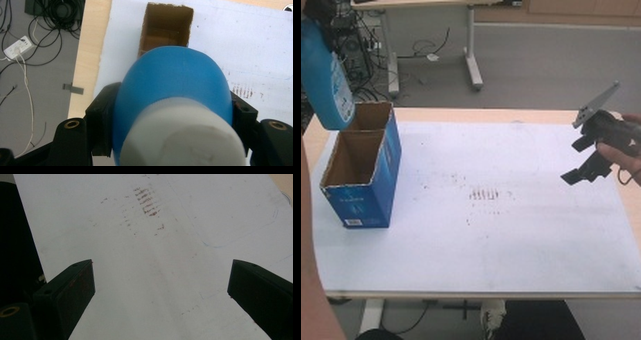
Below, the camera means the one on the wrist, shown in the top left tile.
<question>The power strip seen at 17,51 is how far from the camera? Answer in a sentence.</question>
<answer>The power strip seen at 17,51 is at a depth of 1.185 m.</answer>
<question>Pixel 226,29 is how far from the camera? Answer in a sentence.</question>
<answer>Pixel 226,29 is at a depth of 0.475 m.</answer>
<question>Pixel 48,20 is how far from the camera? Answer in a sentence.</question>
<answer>Pixel 48,20 is at a depth of 1.150 m.</answer>
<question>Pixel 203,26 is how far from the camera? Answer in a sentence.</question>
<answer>Pixel 203,26 is at a depth of 0.477 m.</answer>
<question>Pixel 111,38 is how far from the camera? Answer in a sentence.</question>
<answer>Pixel 111,38 is at a depth of 0.496 m.</answer>
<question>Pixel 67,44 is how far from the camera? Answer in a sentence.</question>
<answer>Pixel 67,44 is at a depth of 1.163 m.</answer>
